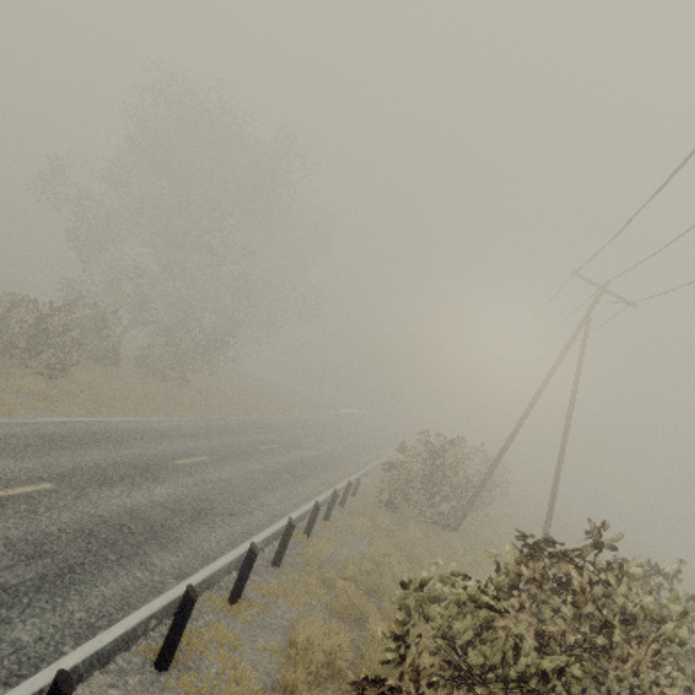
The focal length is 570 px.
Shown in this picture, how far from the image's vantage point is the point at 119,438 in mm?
17355

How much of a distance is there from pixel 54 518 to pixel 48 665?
3.92m

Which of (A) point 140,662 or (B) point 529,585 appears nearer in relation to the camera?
(B) point 529,585

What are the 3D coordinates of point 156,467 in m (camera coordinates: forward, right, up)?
(15.77, -4.97, -3.12)

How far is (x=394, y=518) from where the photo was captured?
67.8 ft

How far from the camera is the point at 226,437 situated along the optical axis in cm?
2378

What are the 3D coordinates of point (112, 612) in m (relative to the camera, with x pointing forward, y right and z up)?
(8.43, -3.20, -3.64)

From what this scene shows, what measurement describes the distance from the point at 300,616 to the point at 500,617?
4.80 meters

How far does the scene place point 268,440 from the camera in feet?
88.0

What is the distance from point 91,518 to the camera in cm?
1100

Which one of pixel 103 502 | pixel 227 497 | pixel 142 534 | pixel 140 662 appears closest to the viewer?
pixel 140 662

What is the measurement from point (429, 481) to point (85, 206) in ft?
84.7

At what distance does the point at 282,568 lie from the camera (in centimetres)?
1277

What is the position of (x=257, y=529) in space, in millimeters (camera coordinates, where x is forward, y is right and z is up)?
(14278, -2087, -4345)

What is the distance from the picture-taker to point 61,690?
17.5 ft

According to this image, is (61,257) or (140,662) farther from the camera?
(61,257)

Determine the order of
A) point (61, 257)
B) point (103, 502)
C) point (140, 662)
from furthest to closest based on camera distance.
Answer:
point (61, 257) → point (103, 502) → point (140, 662)

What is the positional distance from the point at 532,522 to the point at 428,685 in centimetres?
3027

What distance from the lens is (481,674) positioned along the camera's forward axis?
7.23 m

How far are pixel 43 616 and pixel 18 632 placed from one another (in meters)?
0.47

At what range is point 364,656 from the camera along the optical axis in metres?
9.79

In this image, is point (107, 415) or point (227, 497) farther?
point (107, 415)
